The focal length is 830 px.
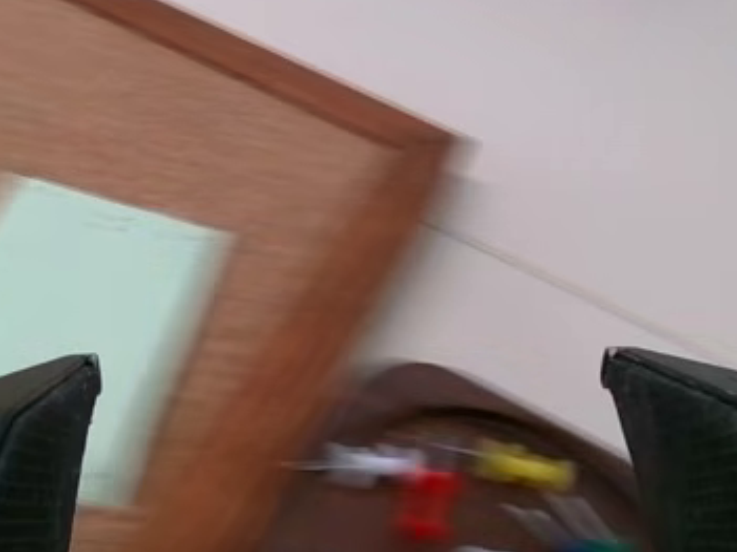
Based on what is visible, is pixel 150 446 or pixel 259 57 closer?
pixel 150 446

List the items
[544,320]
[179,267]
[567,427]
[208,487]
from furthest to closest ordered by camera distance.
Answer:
[544,320] > [567,427] > [179,267] > [208,487]

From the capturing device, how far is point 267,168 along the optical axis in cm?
21.5

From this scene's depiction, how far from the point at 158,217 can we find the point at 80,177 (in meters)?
0.022

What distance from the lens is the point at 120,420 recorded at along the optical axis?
0.150 meters

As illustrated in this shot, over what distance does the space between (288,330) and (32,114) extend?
0.089 meters

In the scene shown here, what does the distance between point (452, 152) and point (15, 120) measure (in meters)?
0.118

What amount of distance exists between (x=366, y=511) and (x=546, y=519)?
0.038 metres

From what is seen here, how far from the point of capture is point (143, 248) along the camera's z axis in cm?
18.2

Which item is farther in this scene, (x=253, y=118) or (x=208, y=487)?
(x=253, y=118)

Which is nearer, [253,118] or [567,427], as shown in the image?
[567,427]

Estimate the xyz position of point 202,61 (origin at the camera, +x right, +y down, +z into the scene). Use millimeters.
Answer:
(-48, -62, 239)

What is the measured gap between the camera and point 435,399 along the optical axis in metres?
0.178

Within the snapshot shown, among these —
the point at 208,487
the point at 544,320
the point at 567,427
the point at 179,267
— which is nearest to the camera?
the point at 208,487

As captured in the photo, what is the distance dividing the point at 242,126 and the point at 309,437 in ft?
0.325

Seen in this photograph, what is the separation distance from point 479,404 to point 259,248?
61 mm

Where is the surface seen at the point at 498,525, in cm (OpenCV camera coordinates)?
(2.5, 4.9, 16.3)

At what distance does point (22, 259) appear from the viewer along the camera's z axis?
0.556ft

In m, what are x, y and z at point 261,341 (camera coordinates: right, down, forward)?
(-0.023, 0.014, 0.174)

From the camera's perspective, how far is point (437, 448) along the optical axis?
0.171 metres

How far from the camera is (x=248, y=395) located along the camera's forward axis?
0.530ft

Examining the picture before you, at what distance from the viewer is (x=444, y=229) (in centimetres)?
24.0

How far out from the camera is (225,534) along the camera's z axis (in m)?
0.139
